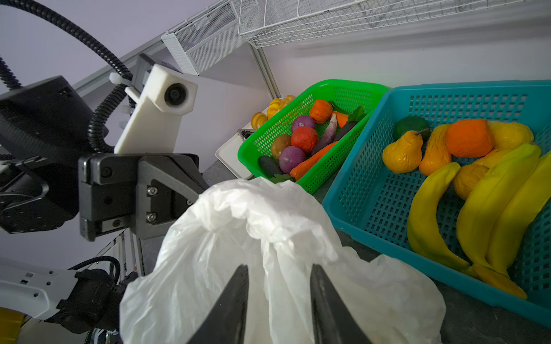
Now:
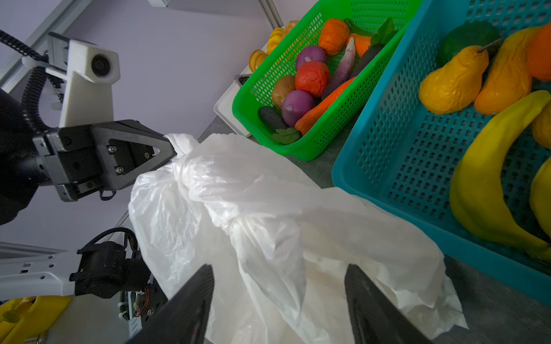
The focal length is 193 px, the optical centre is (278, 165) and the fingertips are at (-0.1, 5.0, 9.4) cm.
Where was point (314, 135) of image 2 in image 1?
[306, 181]
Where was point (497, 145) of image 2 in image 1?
[431, 194]
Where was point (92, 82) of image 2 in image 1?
[161, 111]
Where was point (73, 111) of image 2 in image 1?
[131, 137]
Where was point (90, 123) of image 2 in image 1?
[143, 154]
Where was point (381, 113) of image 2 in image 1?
[356, 167]
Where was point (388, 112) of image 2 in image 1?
[361, 168]
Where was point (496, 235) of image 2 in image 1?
[437, 258]
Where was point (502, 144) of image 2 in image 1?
[434, 194]
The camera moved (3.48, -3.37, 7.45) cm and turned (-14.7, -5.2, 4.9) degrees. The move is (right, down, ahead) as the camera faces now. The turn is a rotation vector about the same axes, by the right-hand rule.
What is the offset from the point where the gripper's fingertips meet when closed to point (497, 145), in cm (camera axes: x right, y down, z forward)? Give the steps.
Same point in image 1: (431, 194)
Lens distortion: small
Without the rotation = (431, 194) rotated by (14.7, 5.2, -4.9) degrees = (462, 129)
Disparity in x = 462 − 497 = -35 px
Pixels from centre = 462 − 278 = 184 px
Depth = (focal length × move right − pixels from centre × move ahead) ÷ disparity = (193 × 3.48 − 184 × 7.45) ÷ (-35) = (671.64 − 1370.8) ÷ (-35) = -699.16 ÷ (-35) = 20.0 cm
Right of the camera = (x − centre x) × depth ÷ focal length = (497 − 278) × 20.0 ÷ 193 = 22.7 cm
Down from the camera = (y − centre y) × depth ÷ focal length = (145 − 165) × 20.0 ÷ 193 = -2.1 cm
From the fingertips = (right, down, depth) − fingertips = (22.7, -2.1, 20.0) − (-0.1, 5.0, 9.4) = (22.8, -7.1, 10.6) cm
If I closed now, would that point be between the fingertips? no
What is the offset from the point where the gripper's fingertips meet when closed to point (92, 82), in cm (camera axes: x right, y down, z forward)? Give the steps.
Same point in image 1: (161, 111)
Lens distortion: small
Without the rotation = (161, 111) rotated by (14.7, 5.2, -4.9) degrees = (167, 67)
Disparity in x = 167 − 92 = 75 px
Pixels from centre = 167 − 278 = -111 px
Depth = (focal length × move right − pixels from centre × move ahead) ÷ disparity = (193 × 3.48 − (-111) × 7.45) ÷ 75 = (671.64 − (-826.95)) ÷ 75 = 1498.59 ÷ 75 = 20.0 cm
Right of the camera ≈ -19.3 cm
Down from the camera ≈ -8.1 cm
From the fingertips = (right, down, depth) − fingertips = (-19.3, -8.1, 20.0) − (-0.1, 5.0, 9.4) = (-19.2, -13.1, 10.6) cm
If I closed now, would that point be between the fingertips? no
